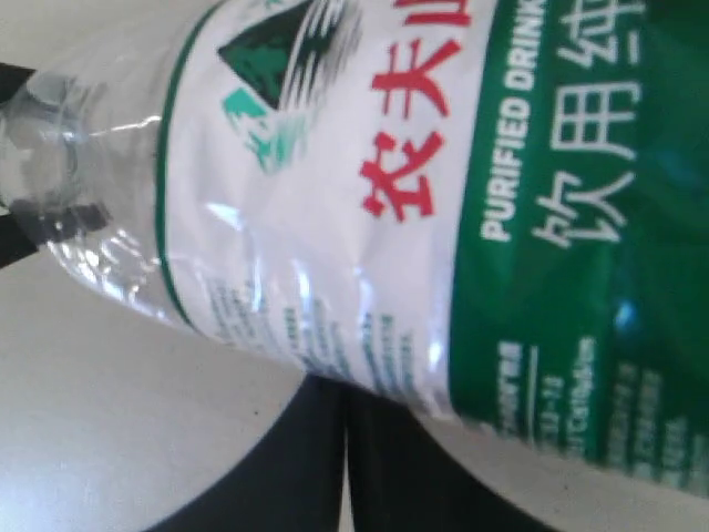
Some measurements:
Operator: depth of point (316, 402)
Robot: about 9.1 cm
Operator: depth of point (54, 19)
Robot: about 21.2 cm
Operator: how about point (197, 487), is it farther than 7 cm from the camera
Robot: yes
